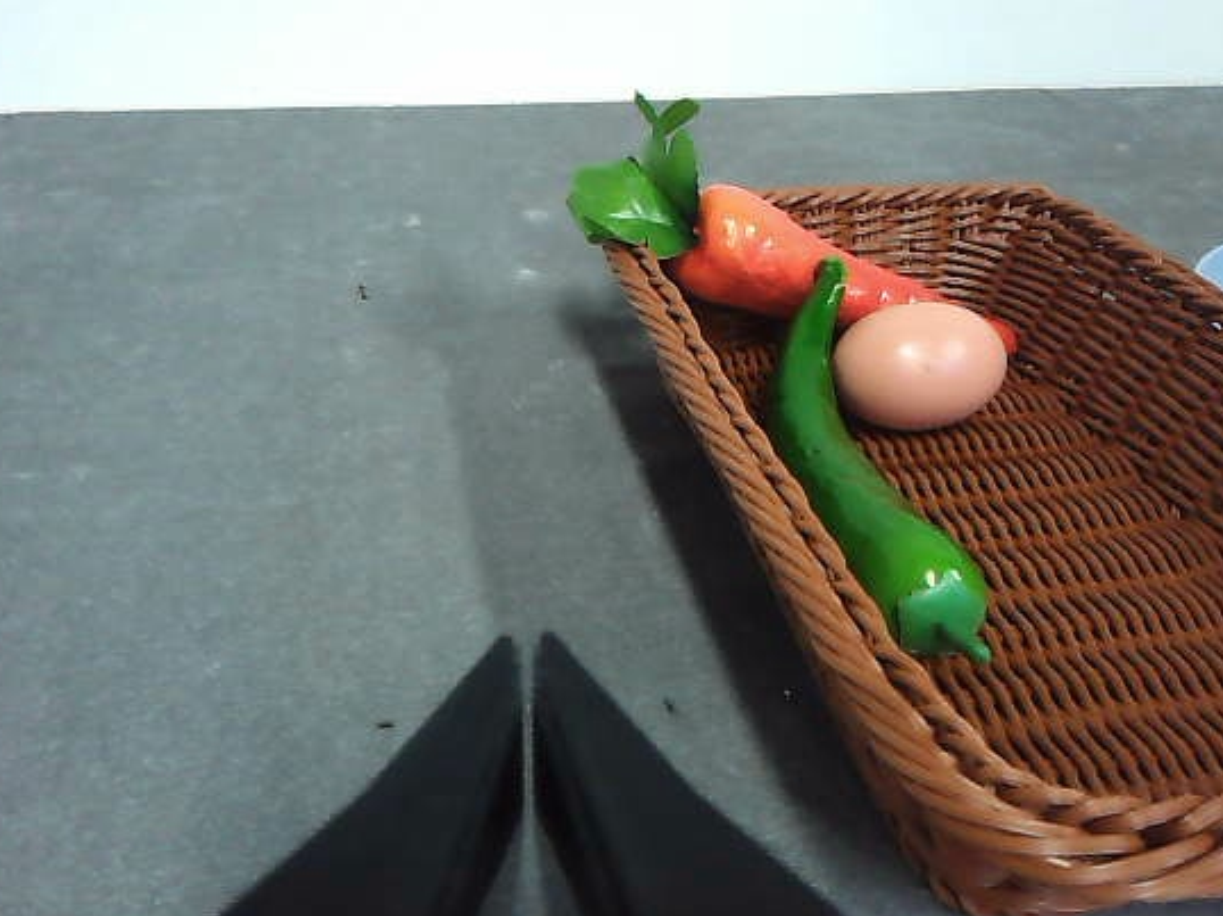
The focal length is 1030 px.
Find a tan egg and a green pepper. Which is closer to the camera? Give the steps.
Tan egg: pixel (919, 367), depth ≈ 34.2 cm
Green pepper: pixel (864, 494), depth ≈ 28.2 cm
Comparison: 28.2 < 34.2
Closer to the camera: green pepper
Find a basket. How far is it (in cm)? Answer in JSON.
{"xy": [1058, 553], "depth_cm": 31.6}
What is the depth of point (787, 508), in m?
0.24
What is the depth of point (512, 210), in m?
0.58
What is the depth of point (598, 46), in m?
0.74
